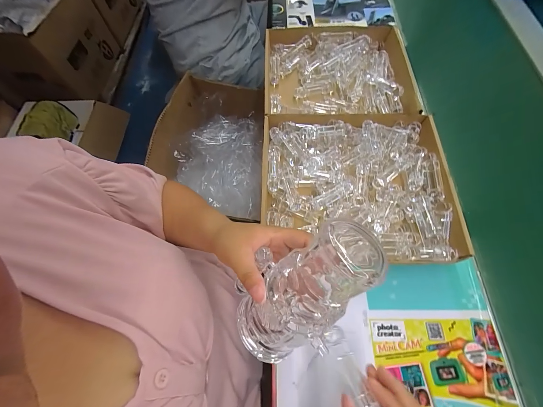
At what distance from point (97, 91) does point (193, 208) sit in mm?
1632

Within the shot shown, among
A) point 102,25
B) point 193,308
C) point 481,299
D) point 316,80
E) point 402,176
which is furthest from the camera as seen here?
point 102,25

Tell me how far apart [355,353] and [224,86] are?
72.8cm

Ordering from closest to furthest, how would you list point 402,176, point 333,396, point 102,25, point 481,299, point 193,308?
point 193,308 < point 333,396 < point 481,299 < point 402,176 < point 102,25

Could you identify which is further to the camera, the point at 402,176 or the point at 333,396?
the point at 402,176

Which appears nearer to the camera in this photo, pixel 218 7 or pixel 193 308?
pixel 193 308

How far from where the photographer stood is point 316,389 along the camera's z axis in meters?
0.343

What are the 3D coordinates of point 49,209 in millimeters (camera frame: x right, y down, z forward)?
(-186, 5, 204)

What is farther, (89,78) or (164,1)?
(89,78)

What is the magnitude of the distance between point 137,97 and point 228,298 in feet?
5.382

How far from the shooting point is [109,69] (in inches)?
56.35

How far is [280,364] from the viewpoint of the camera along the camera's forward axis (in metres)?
0.361

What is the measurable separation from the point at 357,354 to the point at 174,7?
903 millimetres

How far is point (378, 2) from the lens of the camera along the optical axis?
697 millimetres

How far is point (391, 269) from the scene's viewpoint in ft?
1.318

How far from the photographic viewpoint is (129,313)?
0.227 metres

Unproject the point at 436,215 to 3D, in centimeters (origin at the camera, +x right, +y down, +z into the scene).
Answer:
(27.0, 1.9, 39.9)

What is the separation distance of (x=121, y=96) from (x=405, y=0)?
1.627 meters

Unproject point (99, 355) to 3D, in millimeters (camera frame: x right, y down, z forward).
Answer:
(-145, 128, 204)

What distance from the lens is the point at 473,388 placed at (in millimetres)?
334

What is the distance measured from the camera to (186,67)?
76.5 centimetres

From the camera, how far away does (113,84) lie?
4.803 ft

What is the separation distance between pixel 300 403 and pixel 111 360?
266 mm
